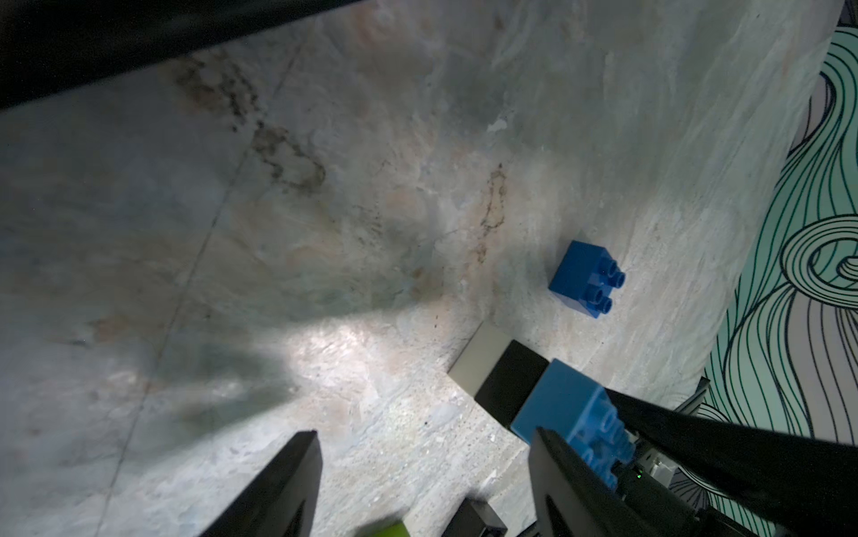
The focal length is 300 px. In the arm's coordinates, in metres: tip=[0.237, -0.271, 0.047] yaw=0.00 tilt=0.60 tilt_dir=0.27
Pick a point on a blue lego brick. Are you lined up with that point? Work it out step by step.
Blue lego brick: pixel (588, 274)
Going straight down, the gripper lands at: (373, 377)
Offset right in the picture ≈ 0.121 m
Offset up in the picture ≈ 0.025 m
Picture right, in the arm's axes = (cos(yaw), sin(yaw)) = (cos(0.00), sin(0.00)) = (1.000, 0.000)
Picture up, in the arm's axes = (-sin(yaw), cos(yaw)) = (0.000, 1.000)
Move = offset right × picture right + offset up × picture up = 0.121 × (1.000, 0.000) + 0.025 × (0.000, 1.000) = (0.121, 0.025) m
New position = tip + move = (0.237, -0.271) + (0.121, 0.025) = (0.358, -0.246) m
Length of the move = √(0.121² + 0.025²) = 0.124 m
Lined up (within 0.02 m)? 0.124 ≥ 0.02, so no
